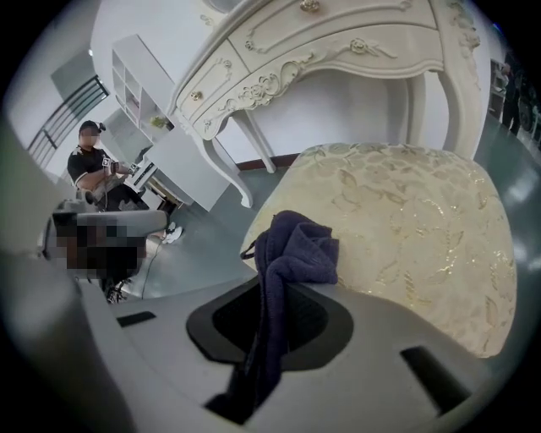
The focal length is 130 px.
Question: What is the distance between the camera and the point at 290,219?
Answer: It's 11.8cm away.

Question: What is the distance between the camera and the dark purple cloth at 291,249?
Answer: It's 10.1cm away.

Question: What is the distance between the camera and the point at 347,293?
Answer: It's 6.6cm away.

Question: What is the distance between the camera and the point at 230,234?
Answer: It's 88.5cm away.

